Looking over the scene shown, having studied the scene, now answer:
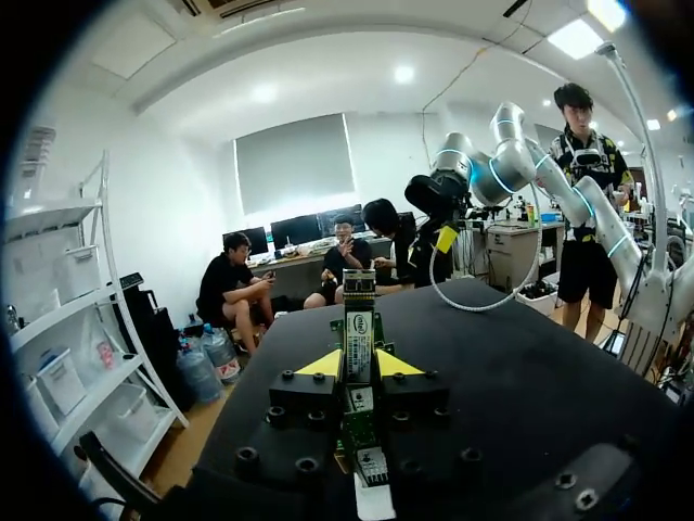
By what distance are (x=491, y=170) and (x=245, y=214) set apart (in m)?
3.121

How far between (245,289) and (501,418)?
1830mm

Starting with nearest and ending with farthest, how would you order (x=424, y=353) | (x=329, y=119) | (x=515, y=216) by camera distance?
(x=424, y=353) → (x=515, y=216) → (x=329, y=119)

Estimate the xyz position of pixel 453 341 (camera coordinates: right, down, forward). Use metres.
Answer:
(0.193, 0.153, 0.415)

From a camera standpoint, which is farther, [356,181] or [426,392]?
[356,181]

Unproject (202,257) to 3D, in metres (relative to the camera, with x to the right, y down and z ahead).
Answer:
(-1.857, -0.091, 2.264)

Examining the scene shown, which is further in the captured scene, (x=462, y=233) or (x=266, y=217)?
(x=266, y=217)

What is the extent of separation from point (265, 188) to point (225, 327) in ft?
6.422

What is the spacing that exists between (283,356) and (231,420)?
0.210 m

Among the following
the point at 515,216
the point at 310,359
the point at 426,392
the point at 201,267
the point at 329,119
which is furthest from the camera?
the point at 329,119

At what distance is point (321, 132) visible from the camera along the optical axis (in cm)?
268.5

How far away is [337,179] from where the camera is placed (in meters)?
2.824

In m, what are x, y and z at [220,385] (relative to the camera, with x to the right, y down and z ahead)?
(-1.016, 0.890, 1.291)

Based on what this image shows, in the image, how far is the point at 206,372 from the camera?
1190 mm

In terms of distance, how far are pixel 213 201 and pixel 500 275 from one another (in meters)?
3.562

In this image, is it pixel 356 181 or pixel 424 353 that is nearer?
pixel 424 353

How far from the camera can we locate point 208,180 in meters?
2.514

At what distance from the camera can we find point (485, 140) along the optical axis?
8.573 ft

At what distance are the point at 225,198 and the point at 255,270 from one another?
1.388 metres

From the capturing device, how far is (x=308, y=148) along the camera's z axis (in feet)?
8.945

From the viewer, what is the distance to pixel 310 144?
271.8 cm

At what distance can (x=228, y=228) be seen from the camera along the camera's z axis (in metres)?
2.887

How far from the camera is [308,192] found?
9.341 feet
